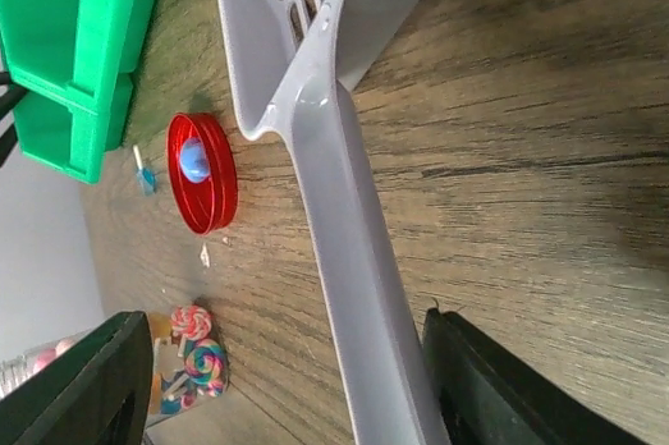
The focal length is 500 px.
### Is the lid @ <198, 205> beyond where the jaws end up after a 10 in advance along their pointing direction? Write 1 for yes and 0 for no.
0

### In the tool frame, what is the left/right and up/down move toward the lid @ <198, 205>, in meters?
0.05 left, 0.07 down

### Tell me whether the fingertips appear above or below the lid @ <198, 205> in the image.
below

